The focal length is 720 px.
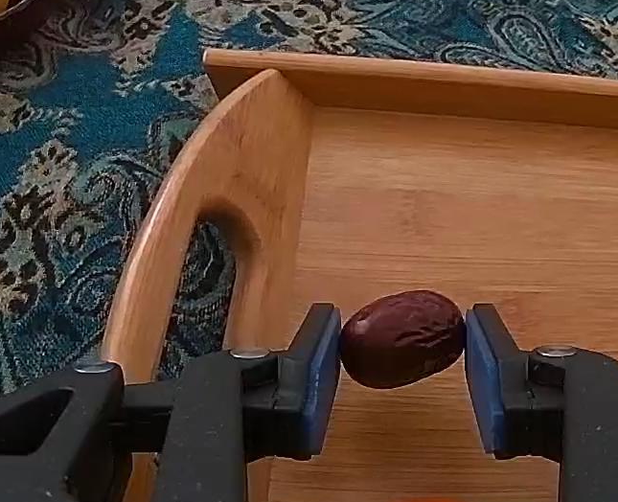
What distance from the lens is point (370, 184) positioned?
237 mm

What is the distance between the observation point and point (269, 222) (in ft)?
0.700

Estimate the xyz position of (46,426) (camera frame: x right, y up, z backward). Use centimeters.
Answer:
(-3.7, -2.5, -9.3)

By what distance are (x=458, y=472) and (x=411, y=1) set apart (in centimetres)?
24.2

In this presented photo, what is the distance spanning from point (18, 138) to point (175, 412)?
20.4 centimetres

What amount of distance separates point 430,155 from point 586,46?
4.94 inches

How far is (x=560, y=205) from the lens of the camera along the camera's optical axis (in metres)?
0.230

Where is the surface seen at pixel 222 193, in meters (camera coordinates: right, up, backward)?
(-0.025, 0.016, -0.202)

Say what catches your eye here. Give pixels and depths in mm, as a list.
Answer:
- dark red date [402, 351]: 143 mm
- wooden tray [604, 100]: 250 mm

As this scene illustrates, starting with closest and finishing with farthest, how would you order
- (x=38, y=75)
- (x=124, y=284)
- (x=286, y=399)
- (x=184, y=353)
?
1. (x=286, y=399)
2. (x=124, y=284)
3. (x=184, y=353)
4. (x=38, y=75)

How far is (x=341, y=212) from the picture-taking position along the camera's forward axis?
0.229 m

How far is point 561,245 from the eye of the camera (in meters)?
0.218

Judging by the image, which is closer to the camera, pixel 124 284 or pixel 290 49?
pixel 124 284

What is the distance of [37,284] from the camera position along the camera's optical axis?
0.213 metres

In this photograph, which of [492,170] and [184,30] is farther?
[184,30]

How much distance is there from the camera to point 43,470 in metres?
0.075

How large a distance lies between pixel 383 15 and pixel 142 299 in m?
0.216

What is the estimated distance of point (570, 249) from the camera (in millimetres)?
217
